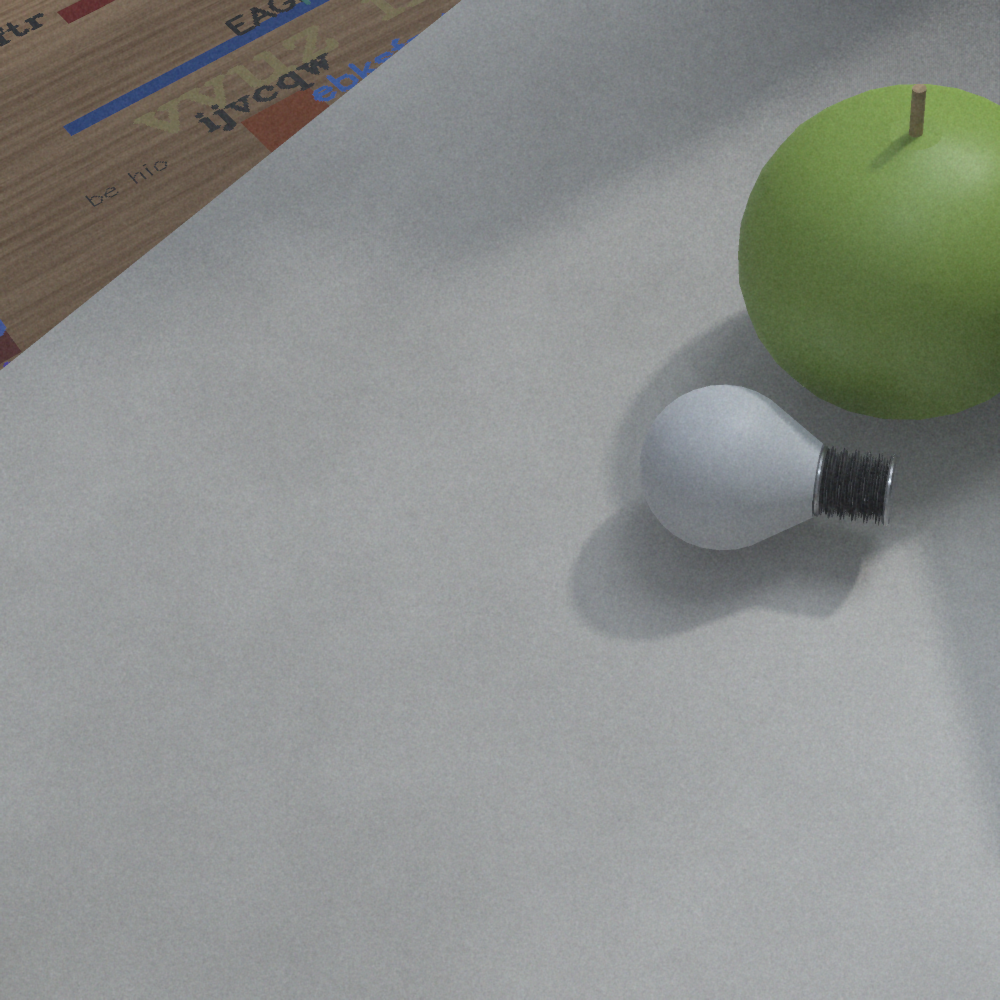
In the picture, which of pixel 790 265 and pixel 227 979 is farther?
pixel 790 265

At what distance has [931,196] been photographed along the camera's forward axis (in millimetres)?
295

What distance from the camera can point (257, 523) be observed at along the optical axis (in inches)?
13.62

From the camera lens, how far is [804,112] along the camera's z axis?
0.40 metres

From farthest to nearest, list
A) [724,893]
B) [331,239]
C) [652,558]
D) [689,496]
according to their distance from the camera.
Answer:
[331,239] > [652,558] > [689,496] > [724,893]

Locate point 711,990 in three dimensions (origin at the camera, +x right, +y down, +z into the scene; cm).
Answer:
(3.5, 8.1, 27.2)

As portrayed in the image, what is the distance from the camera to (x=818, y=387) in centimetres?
32.1

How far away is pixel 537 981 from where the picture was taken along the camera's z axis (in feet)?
0.91

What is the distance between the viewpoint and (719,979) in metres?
0.27

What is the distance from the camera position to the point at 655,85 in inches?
16.35

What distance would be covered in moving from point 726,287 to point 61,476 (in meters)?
0.15

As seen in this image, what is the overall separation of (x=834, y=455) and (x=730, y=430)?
0.072ft

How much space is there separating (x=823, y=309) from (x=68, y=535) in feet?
0.54

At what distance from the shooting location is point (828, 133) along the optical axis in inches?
12.20

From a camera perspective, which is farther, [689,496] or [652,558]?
[652,558]

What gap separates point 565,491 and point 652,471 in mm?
33

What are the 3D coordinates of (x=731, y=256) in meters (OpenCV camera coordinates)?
(0.053, -0.055, 0.375)
